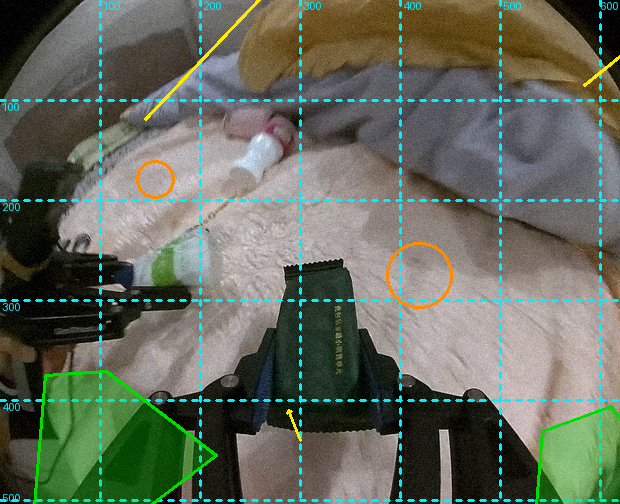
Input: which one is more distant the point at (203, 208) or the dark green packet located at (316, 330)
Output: The point at (203, 208).
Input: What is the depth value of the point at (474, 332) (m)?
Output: About 0.131m.
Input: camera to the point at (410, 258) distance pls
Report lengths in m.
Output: About 0.179m.
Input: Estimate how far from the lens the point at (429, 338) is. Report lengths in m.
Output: About 0.139m.
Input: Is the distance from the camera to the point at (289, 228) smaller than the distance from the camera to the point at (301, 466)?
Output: No.
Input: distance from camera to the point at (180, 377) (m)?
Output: About 0.150m.
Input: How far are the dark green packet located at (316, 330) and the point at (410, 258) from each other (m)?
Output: About 0.115m.
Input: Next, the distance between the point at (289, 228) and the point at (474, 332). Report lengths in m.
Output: About 0.180m.
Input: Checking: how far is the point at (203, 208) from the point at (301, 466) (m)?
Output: About 0.282m.
